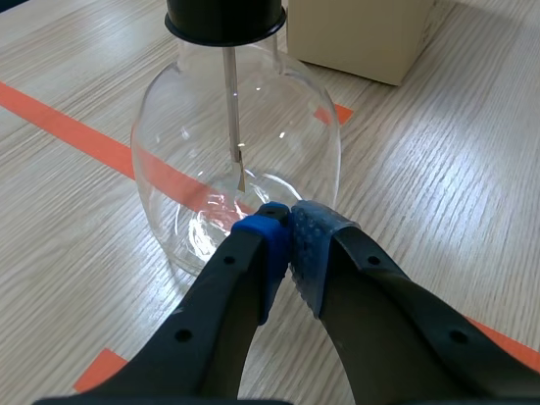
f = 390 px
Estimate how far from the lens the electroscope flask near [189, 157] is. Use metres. I'd say 0.144 metres.
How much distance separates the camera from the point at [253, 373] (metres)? 0.165 metres, roughly.
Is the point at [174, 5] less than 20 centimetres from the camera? yes
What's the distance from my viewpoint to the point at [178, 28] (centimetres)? That's 12.0 centimetres.
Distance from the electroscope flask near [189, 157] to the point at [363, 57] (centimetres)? It's about 20.1 centimetres.
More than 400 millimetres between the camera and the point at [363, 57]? no
